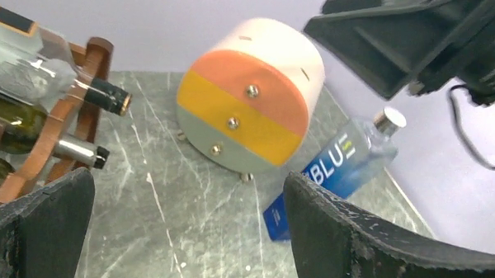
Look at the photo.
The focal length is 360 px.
The wine rack at x=92, y=56 stays where it is. Does the cap at x=391, y=121 need to be moved left or right to reach it?

Left

Is the cap at x=391, y=121 down or up from the wine rack at x=92, y=56, going by the image?

Down

Moving left or right — which one takes the gripper toward the blue bottle?

Right

If the wine rack at x=92, y=56 is your reference, is the blue bottle up or down in this image?

Down

